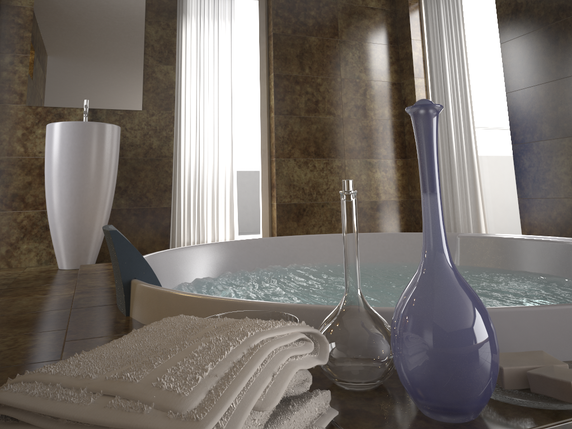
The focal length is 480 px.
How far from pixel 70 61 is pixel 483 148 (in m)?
3.40

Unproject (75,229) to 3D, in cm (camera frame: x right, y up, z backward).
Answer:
(-128, -9, -305)

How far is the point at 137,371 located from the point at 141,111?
3271 millimetres

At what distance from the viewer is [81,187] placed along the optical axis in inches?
119

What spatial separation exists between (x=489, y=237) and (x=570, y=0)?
1.64 m

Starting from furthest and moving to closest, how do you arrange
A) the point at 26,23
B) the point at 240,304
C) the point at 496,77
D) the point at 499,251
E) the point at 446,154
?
the point at 496,77 → the point at 446,154 → the point at 26,23 → the point at 499,251 → the point at 240,304

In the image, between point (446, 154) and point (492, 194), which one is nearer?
point (446, 154)

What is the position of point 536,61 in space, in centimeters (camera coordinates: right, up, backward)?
(162, 97, -299)

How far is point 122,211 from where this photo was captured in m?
3.51

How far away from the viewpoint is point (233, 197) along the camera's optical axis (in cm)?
375

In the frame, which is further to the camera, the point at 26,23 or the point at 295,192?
the point at 295,192

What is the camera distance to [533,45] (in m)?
2.99

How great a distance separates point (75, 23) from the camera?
332 cm

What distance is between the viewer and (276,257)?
7.98ft

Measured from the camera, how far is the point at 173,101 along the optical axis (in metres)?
3.61

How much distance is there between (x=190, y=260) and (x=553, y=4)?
2638 millimetres

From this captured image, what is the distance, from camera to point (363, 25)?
4206 mm

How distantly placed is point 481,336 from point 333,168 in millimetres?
3519

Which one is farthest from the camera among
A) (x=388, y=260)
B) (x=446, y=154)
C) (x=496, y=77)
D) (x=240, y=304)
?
(x=496, y=77)

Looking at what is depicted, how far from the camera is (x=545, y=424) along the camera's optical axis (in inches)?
25.9

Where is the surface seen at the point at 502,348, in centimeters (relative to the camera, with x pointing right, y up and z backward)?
(36, -21, -87)

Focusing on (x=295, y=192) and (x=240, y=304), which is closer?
(x=240, y=304)

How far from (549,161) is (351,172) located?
1589mm
